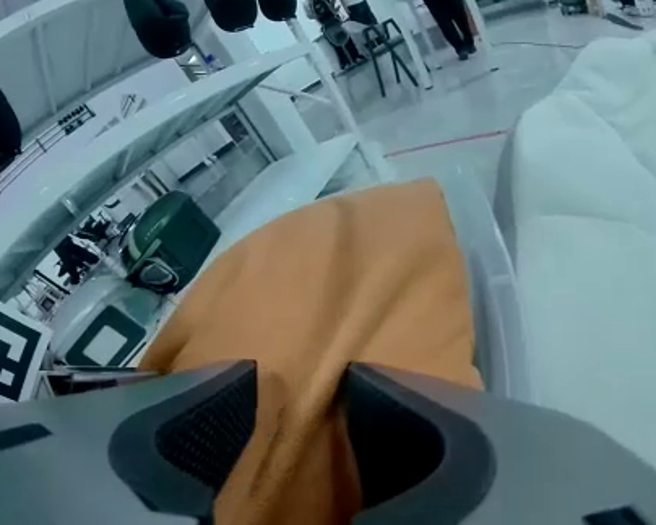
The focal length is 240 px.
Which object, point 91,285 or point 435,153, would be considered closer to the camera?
point 91,285

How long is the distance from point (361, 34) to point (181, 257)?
2282 mm

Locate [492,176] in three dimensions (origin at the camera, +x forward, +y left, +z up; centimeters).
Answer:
(66.5, -51.0, 25.1)

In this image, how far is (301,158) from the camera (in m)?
1.115

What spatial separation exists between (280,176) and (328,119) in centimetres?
119.9

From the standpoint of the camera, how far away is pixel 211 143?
3.051 meters

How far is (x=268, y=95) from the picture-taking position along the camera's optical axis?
115.1 cm

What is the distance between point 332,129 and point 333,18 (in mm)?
2613

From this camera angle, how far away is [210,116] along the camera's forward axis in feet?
3.426

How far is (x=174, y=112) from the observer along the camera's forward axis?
1.474ft

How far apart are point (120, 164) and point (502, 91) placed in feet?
5.856

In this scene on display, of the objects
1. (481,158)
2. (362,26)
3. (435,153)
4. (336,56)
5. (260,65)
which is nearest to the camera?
(260,65)

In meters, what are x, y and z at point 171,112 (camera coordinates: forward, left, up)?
(0.442, 0.360, 0.349)

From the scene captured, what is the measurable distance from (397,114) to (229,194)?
1.219m

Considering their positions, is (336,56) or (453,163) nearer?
(453,163)

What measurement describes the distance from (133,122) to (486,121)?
127.0cm

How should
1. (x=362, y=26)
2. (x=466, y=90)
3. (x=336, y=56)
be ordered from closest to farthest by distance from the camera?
(x=466, y=90), (x=362, y=26), (x=336, y=56)

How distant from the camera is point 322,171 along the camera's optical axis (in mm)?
860

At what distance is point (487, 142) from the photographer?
2.597 feet

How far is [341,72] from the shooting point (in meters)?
3.445

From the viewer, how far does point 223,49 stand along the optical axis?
92.1 centimetres

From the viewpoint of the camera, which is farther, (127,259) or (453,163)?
(453,163)

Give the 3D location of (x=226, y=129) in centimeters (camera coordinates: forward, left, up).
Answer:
(292.2, 137.7, 184.5)
